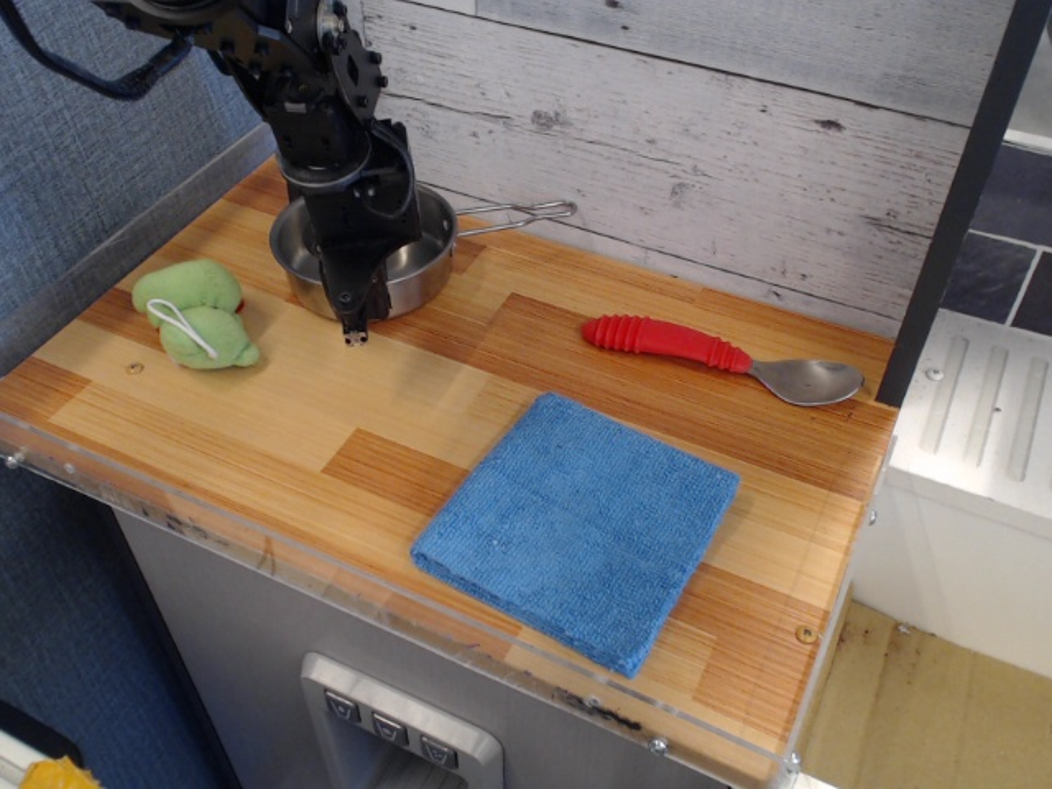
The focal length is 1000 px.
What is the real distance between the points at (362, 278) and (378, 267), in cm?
2.4
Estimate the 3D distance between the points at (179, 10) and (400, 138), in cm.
14.5
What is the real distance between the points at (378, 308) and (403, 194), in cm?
8.3
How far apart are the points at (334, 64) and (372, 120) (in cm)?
5.0
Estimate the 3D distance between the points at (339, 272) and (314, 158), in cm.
5.4
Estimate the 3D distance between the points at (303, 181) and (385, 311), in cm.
9.5
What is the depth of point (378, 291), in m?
0.470
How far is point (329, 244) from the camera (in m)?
0.448
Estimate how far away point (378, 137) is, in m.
0.422
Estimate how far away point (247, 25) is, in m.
0.310
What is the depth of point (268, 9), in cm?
32.0
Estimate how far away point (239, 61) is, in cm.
36.3
